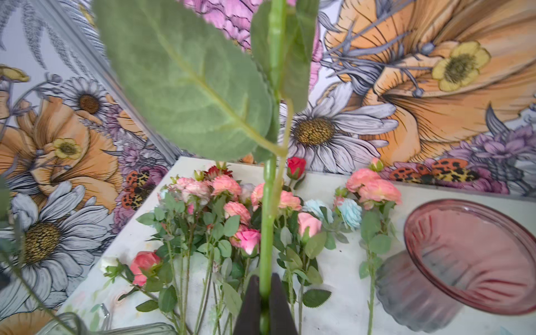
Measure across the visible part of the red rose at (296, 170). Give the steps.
Actual span ≈ 6.0 cm
Edge pixels: (296, 157), (296, 179)
Span in the image = 179 − 157 = 22 px
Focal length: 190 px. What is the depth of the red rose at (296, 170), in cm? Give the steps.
Distance from the camera = focal length × actual span / span in the image = 190 × 6.0 / 22 = 51.8 cm
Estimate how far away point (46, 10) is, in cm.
47.4
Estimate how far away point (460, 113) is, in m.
0.321
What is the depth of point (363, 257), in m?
0.387
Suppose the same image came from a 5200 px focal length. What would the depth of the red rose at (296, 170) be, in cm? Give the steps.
Distance from the camera = focal length × actual span / span in the image = 5200 × 6.0 / 22 = 1418.2 cm
